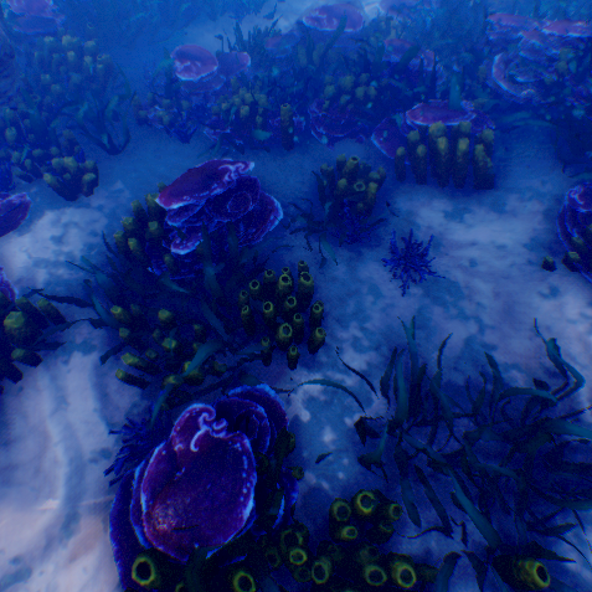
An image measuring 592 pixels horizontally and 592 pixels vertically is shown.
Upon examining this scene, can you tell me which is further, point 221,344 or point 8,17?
point 8,17

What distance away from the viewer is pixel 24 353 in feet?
12.6

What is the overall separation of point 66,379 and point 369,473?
10.2ft

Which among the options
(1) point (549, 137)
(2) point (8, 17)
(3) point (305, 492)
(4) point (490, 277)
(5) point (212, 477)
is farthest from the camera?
(2) point (8, 17)

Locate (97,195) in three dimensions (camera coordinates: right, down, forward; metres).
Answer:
(-2.88, -1.47, 5.49)

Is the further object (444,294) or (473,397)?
(444,294)

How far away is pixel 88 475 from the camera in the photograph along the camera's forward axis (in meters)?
3.60

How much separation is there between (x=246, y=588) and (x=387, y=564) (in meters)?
1.06

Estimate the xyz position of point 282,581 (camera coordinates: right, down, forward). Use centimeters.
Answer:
(-12, 219, 329)

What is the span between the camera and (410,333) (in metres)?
4.11

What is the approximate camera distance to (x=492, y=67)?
6.34m

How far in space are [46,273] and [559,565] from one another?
5743mm

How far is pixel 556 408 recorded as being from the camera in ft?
12.5

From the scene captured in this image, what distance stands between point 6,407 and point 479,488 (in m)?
4.34

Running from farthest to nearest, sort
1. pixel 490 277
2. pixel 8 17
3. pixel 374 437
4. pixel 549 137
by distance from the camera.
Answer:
pixel 8 17 → pixel 549 137 → pixel 490 277 → pixel 374 437

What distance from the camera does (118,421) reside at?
3.86m

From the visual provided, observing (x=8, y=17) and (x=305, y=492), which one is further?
(x=8, y=17)

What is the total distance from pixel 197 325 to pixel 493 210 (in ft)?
12.5

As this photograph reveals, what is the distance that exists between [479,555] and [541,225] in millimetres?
3382

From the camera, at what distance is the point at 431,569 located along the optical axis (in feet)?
10.6

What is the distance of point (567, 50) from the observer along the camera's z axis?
517cm

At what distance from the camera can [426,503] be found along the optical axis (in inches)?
142

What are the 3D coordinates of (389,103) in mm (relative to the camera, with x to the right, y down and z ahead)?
(1424, -2981, 5964)
